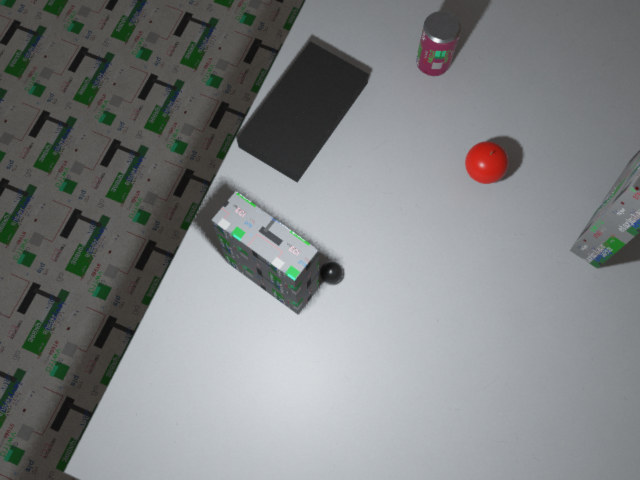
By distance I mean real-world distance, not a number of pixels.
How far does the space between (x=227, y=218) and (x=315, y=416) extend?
0.37 m

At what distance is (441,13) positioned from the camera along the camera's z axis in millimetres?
1416

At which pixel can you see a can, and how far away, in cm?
(438, 43), 140.4 cm

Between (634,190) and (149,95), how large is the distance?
1662 mm

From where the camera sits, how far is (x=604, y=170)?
4.769ft

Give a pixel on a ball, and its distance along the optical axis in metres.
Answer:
(331, 272), 1.350 metres

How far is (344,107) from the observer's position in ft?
4.77

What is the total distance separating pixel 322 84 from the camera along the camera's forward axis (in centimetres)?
146.8

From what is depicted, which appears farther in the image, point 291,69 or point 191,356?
point 291,69

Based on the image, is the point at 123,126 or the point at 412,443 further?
the point at 123,126

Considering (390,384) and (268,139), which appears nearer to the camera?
(390,384)

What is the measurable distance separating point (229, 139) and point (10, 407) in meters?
0.97

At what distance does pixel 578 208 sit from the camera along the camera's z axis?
4.691ft

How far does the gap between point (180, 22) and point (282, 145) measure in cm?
125.7

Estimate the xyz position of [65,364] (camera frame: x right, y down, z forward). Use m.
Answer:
(-0.692, 0.339, 2.169)

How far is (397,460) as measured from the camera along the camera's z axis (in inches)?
50.80

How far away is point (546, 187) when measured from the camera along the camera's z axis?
1.44 m

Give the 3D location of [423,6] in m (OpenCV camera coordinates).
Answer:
(0.203, -0.458, 1.563)

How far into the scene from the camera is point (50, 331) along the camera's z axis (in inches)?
86.52
